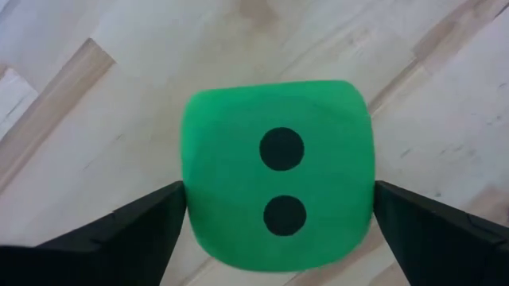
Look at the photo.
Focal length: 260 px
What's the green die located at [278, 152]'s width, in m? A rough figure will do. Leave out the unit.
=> 0.07
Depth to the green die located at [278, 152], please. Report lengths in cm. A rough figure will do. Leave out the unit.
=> 10
